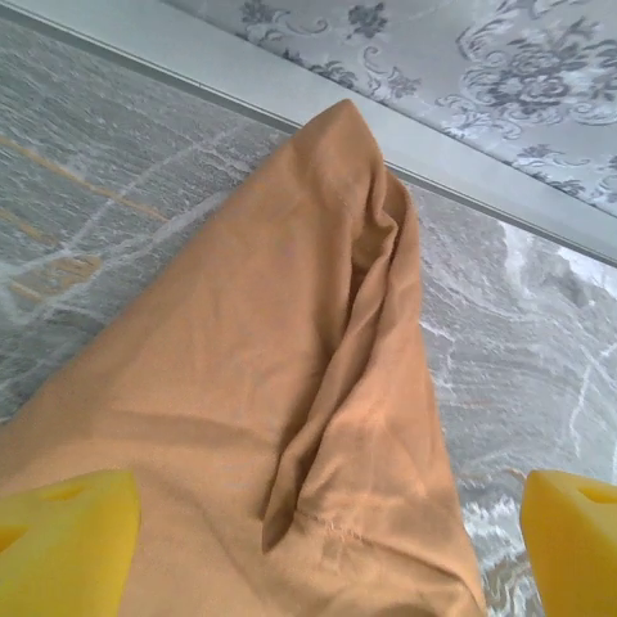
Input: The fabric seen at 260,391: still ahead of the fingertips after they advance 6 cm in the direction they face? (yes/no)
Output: no
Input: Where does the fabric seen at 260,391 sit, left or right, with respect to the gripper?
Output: left
